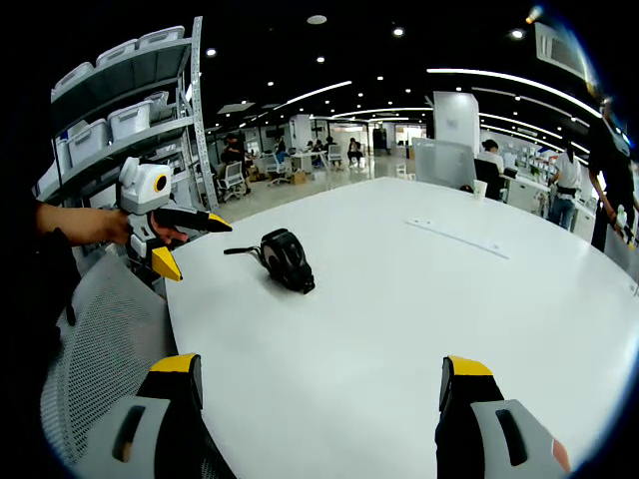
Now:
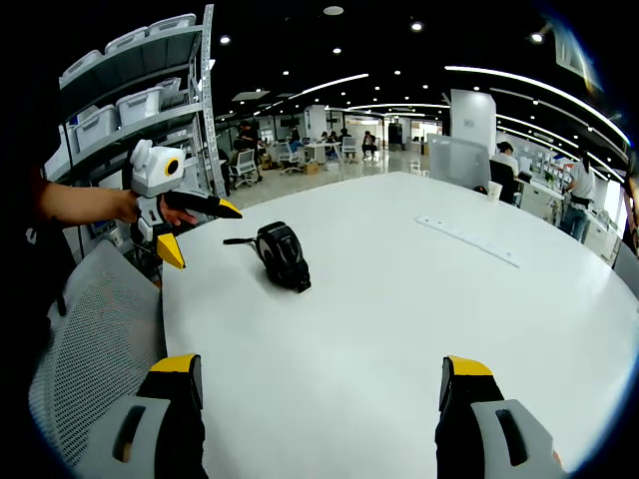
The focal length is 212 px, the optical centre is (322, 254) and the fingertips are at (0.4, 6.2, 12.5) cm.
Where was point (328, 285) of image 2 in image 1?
[331, 286]
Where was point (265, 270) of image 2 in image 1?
[268, 276]
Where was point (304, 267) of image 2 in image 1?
[307, 270]
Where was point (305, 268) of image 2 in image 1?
[308, 271]
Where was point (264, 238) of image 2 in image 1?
[268, 244]
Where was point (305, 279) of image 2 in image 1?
[309, 281]
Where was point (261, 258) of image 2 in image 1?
[263, 265]
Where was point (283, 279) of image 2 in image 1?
[288, 282]
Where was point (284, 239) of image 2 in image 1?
[288, 244]
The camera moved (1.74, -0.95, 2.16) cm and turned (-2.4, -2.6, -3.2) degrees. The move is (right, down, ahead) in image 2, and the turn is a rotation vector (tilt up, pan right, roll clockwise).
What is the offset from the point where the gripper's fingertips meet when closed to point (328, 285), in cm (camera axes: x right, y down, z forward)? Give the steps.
Same point in image 1: (331, 286)
Lens distortion: small
Without the rotation = (331, 286) rotated by (2.4, 2.6, 3.2) degrees = (339, 278)
Parallax in x = 339 − 328 = 11 px
Pixels from centre = 339 − 322 = 17 px
Depth = (focal length × move right − pixels from centre × move ahead) ÷ parallax = (212 × 1.74 − 17 × 2.16) ÷ 11 = (368.88 − 36.72) ÷ 11 = 332.16 ÷ 11 = 30.2 cm
Right of the camera = (x − centre x) × depth ÷ focal length = (328 − 322) × 30.2 ÷ 212 = 0.9 cm
Down from the camera = (y − centre y) × depth ÷ focal length = (285 − 254) × 30.2 ÷ 212 = 4.4 cm
Offset = (right, down, depth) − fingertips = (0.9, 4.4, 30.2) − (0.4, 6.2, 12.5) = (0.5, -1.8, 17.7) cm
Would closing now pinch that exact spot? no
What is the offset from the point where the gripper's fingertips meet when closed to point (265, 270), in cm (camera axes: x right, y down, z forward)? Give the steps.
Same point in image 1: (268, 276)
Lens distortion: too large to triangulate
Estimated depth ≈ 35.4 cm
Right of the camera ≈ -9.9 cm
Down from the camera ≈ 2.8 cm
Offset = (right, down, depth) − fingertips = (-9.9, 2.8, 35.4) − (0.4, 6.2, 12.5) = (-10.3, -3.4, 22.9) cm
Would closing now pinch that exact spot? no
